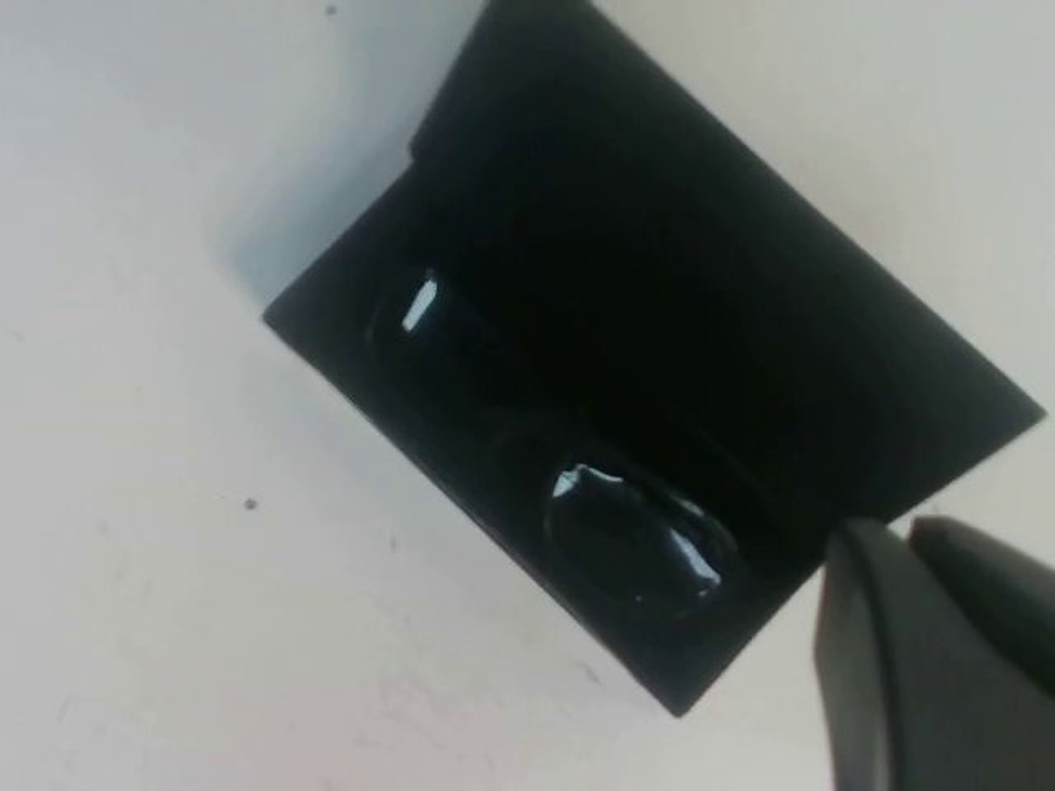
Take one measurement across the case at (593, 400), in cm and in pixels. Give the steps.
Physical size ≈ 12.6 cm
Endpoints: (481, 526), (787, 185)
Size in the image = √((787 − 481)² + (526 − 185)²) = 458 px
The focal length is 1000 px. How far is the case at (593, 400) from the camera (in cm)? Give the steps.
Depth = focal length × physical size ÷ size in the image = 1000 × 12.6 ÷ 458 = 27.5 cm
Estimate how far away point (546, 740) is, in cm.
31.1
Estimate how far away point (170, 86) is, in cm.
33.8
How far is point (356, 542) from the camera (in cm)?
32.0
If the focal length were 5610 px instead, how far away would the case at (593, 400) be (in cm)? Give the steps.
Depth = focal length × physical size ÷ size in the image = 5610 × 12.6 ÷ 458 = 154.3 cm
